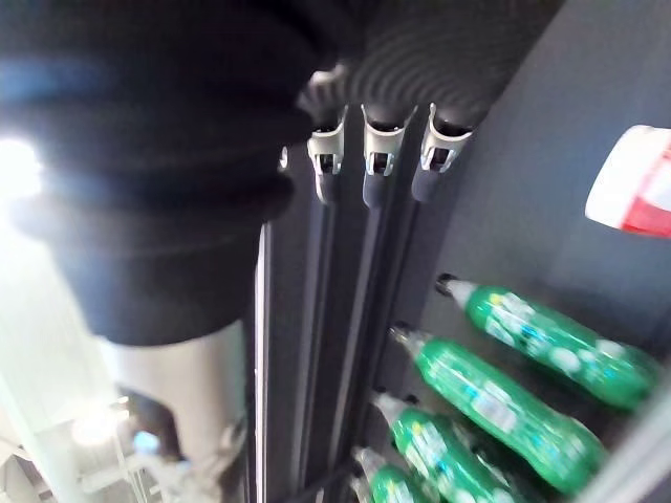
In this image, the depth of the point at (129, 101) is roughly 41 millimetres.
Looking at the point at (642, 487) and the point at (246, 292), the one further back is the point at (642, 487).
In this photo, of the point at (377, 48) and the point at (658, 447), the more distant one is the point at (658, 447).
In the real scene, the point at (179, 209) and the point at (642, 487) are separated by 250 millimetres, point to point.
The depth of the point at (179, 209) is 51 millimetres.
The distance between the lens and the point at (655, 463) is 150 millimetres.
